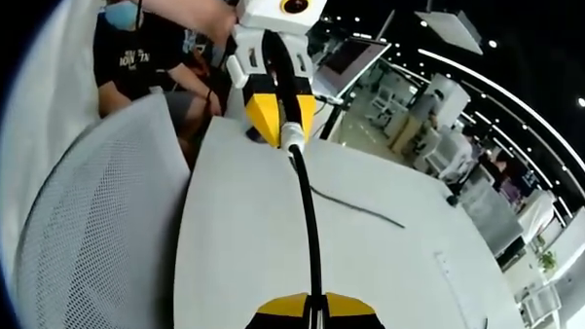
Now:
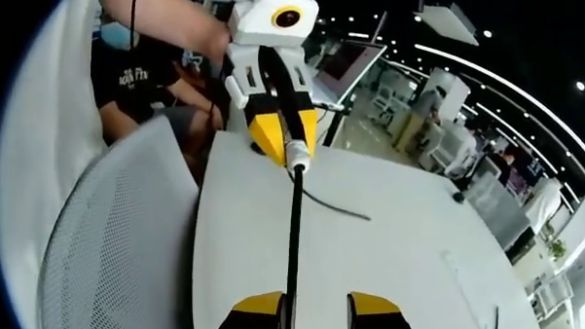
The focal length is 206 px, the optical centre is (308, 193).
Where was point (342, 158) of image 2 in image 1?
[338, 152]
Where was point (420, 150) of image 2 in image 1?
[416, 153]
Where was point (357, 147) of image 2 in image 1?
[353, 144]
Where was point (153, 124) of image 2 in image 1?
[149, 99]
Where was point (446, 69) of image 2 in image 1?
[447, 76]
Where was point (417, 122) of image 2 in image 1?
[414, 125]
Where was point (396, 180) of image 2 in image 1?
[391, 178]
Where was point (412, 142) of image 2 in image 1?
[408, 145]
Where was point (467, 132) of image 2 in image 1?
[464, 139]
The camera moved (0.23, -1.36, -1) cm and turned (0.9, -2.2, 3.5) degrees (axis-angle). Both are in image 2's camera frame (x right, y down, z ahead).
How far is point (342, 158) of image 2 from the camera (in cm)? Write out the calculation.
Same point in image 1: (338, 152)
Lens distortion: small
Without the rotation = (338, 152) rotated by (-0.9, 2.2, -3.5) degrees = (344, 153)
Parallax in y = 153 - 158 = -5 px, too small to triangulate
Depth ~ 65.7 cm
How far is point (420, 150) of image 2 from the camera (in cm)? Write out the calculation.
Same point in image 1: (416, 153)
Lens distortion: too large to triangulate
Depth ~ 327.9 cm
